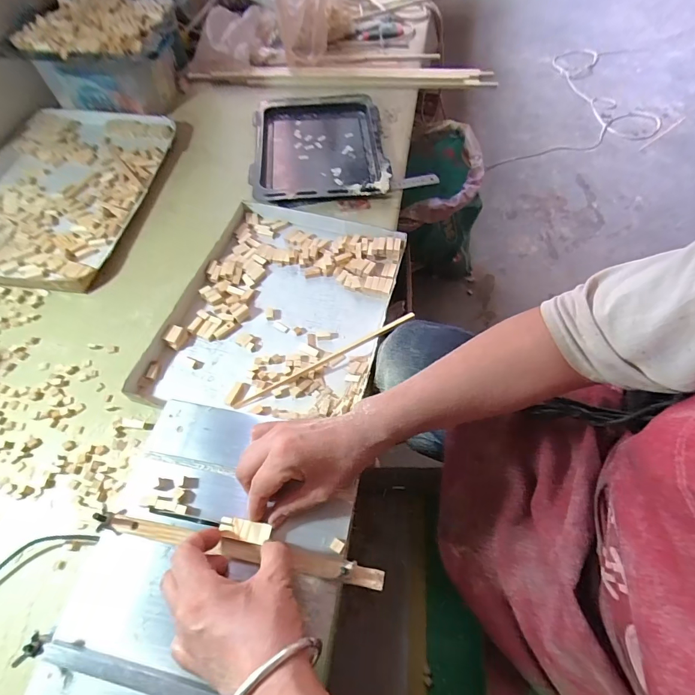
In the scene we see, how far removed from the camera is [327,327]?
0.595 metres

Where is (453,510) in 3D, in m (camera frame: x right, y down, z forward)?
(0.125, 0.193, 0.464)

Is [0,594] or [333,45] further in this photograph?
[333,45]

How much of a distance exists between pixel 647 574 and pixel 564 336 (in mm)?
175

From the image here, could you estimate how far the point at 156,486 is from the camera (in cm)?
38.6

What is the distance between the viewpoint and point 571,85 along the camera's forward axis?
7.301ft

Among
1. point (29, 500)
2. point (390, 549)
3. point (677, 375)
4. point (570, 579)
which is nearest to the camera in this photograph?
point (677, 375)

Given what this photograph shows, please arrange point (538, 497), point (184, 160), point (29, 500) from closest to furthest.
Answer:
1. point (538, 497)
2. point (29, 500)
3. point (184, 160)

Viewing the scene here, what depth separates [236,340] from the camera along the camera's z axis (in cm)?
58.1

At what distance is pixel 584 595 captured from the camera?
363 millimetres

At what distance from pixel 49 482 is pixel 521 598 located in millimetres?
553

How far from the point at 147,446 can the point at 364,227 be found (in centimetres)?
47.2

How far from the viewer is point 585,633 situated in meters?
0.326

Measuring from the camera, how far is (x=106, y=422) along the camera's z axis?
516 mm

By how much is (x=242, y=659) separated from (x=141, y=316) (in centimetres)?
50.9

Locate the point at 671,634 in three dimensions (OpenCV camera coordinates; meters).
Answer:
(0.188, 0.166, 0.228)

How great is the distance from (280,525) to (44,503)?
1.029 ft

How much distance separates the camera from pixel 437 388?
0.355 meters

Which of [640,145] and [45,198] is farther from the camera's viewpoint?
[640,145]

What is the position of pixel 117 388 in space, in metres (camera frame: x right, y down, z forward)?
(-0.320, 0.057, 0.545)

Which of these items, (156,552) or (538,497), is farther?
(538,497)

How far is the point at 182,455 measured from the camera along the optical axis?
0.408m

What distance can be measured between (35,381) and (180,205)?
1.289ft
